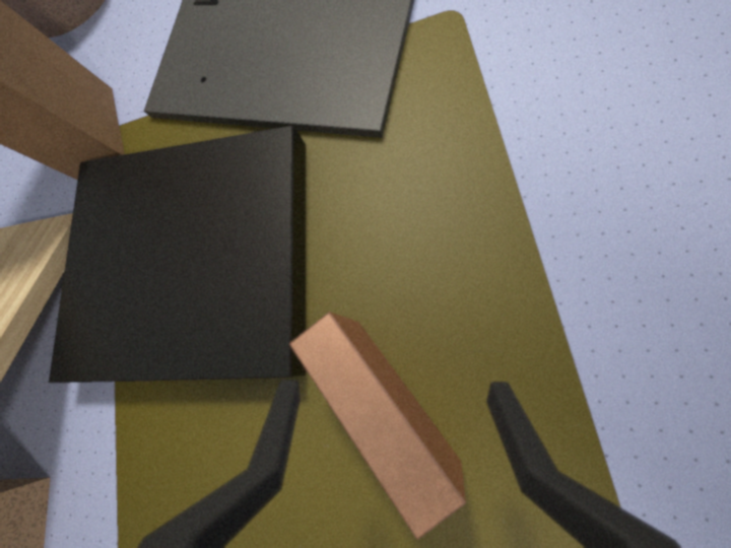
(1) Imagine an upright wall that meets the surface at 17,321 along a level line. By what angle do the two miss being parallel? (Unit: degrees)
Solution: 1
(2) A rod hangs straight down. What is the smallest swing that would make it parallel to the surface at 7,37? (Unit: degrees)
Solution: 0
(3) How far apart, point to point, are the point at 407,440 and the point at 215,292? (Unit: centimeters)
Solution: 14
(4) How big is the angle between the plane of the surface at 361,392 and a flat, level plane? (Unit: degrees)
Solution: 0
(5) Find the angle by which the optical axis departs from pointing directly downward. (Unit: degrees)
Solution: 17
